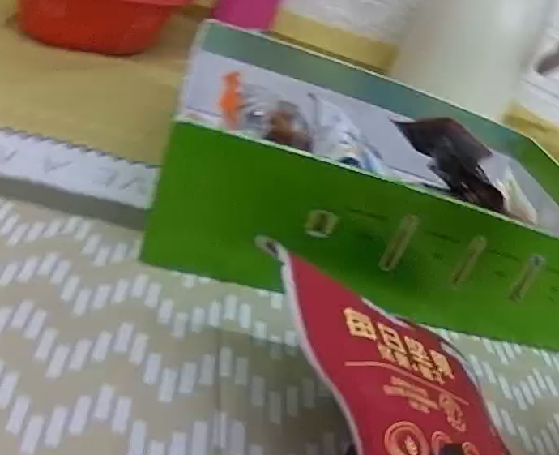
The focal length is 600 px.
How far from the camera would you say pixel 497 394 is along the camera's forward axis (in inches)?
10.47

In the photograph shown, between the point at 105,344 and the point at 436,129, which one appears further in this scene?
the point at 436,129

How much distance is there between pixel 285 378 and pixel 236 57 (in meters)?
0.269

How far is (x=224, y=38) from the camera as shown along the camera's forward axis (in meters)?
0.420

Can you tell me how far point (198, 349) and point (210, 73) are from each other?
10.09 inches

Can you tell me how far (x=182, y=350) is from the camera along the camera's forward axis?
0.749ft

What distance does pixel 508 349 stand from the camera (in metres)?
0.306

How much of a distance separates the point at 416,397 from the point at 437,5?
0.500m

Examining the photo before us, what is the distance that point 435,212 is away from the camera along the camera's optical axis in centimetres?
26.4

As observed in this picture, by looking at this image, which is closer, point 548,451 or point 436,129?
point 548,451

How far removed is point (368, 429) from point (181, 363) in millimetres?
105

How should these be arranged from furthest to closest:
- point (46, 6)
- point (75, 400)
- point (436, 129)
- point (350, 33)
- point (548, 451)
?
point (350, 33) → point (46, 6) → point (436, 129) → point (548, 451) → point (75, 400)

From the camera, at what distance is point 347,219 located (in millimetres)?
263

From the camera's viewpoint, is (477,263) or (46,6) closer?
(477,263)

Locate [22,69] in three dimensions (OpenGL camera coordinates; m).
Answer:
(-0.198, 0.121, -0.416)

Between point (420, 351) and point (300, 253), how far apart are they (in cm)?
10.9

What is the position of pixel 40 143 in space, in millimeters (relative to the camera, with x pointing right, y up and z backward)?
(-142, 52, -333)

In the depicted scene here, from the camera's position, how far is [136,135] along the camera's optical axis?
1.241 ft

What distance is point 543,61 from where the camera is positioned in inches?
20.76

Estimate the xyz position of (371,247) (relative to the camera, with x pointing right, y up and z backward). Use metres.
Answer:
(0.042, -0.009, -0.272)

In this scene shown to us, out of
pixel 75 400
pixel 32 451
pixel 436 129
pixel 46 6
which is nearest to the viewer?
pixel 32 451

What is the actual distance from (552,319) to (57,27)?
1.435 ft

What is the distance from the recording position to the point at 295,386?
0.760ft
